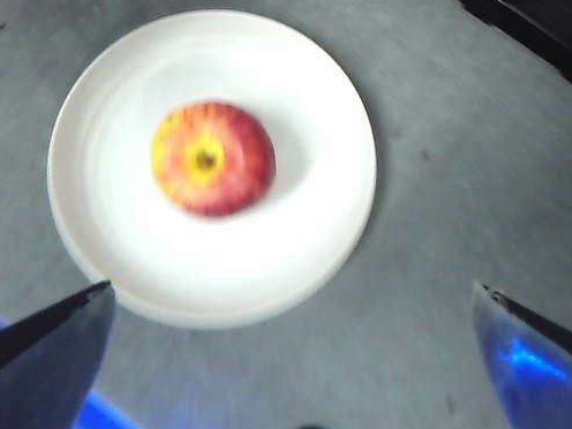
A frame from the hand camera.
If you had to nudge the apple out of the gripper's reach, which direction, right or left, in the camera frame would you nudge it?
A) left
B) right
A
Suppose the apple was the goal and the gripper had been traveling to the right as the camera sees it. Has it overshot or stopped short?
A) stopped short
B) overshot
B
